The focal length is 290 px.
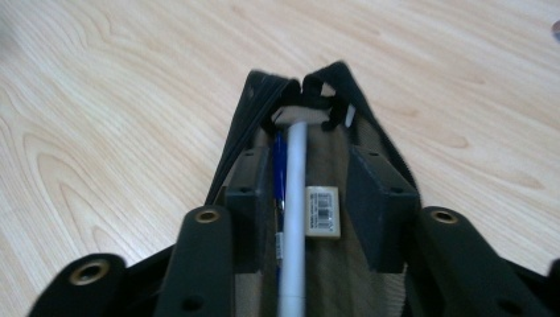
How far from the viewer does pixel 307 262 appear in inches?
7.04

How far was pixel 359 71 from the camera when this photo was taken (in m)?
0.248

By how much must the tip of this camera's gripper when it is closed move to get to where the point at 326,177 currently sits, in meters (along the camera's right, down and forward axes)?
(0.025, 0.007, 0.092)

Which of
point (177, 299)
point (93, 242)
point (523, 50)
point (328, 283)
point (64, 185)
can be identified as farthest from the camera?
point (523, 50)

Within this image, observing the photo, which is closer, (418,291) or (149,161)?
(418,291)

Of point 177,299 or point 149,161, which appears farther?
point 149,161

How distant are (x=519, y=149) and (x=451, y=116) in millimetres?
50

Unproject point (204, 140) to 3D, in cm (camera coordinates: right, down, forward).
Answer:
(-5.9, -1.4, 22.6)

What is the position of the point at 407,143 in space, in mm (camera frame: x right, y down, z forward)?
(95, -11, 213)

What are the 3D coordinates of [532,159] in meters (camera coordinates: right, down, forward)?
(0.179, 0.001, 0.201)

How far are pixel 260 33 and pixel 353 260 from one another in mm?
221

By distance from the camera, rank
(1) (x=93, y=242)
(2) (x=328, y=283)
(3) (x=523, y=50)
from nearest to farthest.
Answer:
1. (2) (x=328, y=283)
2. (1) (x=93, y=242)
3. (3) (x=523, y=50)

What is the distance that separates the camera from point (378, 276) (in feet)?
0.565

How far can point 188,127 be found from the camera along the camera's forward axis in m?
0.233

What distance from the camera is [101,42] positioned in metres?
0.289

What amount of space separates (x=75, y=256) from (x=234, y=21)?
0.245m

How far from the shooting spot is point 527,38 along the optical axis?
10.00 inches

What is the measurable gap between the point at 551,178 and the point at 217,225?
23.5 cm

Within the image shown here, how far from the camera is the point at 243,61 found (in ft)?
0.864

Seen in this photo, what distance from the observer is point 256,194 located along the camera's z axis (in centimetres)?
7.7

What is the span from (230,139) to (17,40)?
0.316 metres

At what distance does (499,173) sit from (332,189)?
119 mm

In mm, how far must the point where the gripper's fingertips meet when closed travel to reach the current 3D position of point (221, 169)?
34

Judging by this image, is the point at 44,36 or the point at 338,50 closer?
the point at 338,50

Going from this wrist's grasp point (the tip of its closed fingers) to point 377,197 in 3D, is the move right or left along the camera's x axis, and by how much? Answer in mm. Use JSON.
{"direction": "right", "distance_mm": 18}

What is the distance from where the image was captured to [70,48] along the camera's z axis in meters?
0.289

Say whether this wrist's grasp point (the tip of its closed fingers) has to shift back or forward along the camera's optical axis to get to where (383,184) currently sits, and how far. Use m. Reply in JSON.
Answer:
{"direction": "back", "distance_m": 0.034}
